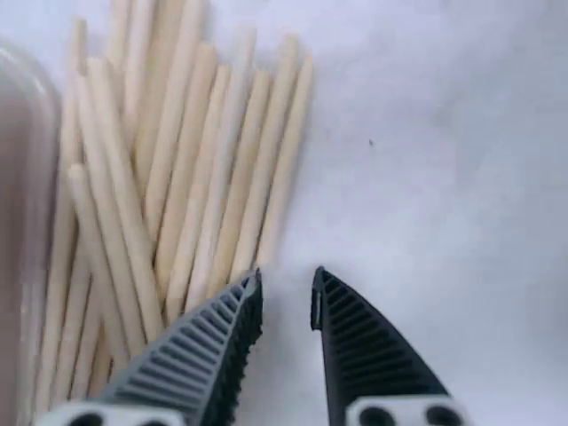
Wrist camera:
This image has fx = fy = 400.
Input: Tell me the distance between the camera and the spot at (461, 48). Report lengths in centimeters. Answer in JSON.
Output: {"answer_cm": 10.3}
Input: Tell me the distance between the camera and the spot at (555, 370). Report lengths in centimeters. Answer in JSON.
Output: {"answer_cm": 13.1}
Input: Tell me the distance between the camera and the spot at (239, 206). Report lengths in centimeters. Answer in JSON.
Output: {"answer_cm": 11.7}
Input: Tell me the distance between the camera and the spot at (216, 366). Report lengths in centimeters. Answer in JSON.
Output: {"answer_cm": 8.8}
